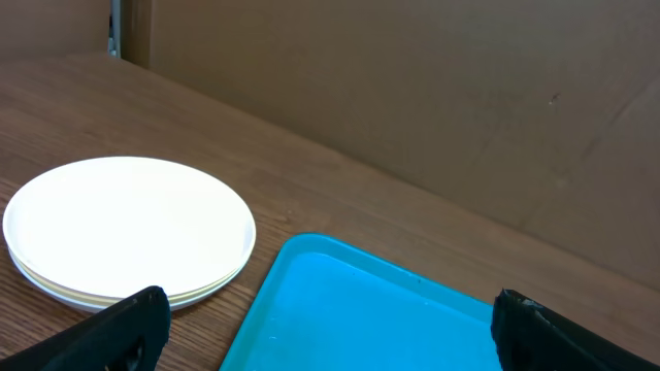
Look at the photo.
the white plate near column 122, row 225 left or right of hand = left
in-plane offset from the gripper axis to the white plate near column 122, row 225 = left: 18.4 centimetres and down: 8.7 centimetres
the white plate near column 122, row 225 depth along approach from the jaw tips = 17.6 centimetres
